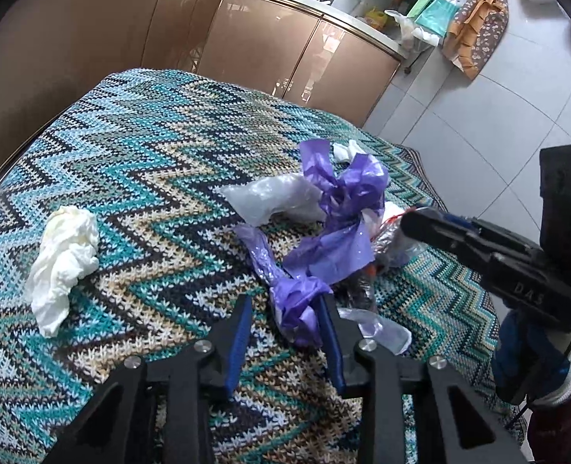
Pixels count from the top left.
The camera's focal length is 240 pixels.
Of the point at (139, 213) and the point at (214, 350), the one with the larger depth is the point at (139, 213).
In this photo, of the point at (282, 188) and the point at (339, 403), the one closer to the camera is the point at (339, 403).
The distance from the point at (476, 314) to the point at (339, 403) is 9 inches.
Between the point at (476, 314) and the point at (381, 79), the one that comes first in depth is the point at (476, 314).
In camera coordinates, the point at (439, 231) has a depth of 5 inches.
